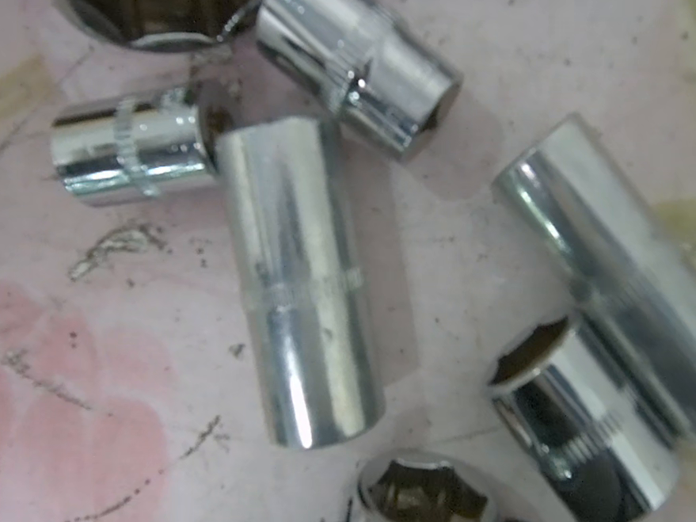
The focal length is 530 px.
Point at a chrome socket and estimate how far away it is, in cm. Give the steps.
Pixel: (335, 39)
Edge pixels: (317, 98), (390, 12)
Size in the image = √((390 − 317)² + (98 − 12)²) = 113 px
Real size ≈ 1.6 cm
Depth = focal length × real size ÷ size in the image = 530 × 1.6 ÷ 113 = 7.5 cm
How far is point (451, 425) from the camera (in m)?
0.097
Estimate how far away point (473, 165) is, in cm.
9.2
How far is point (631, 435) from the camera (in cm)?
7.6
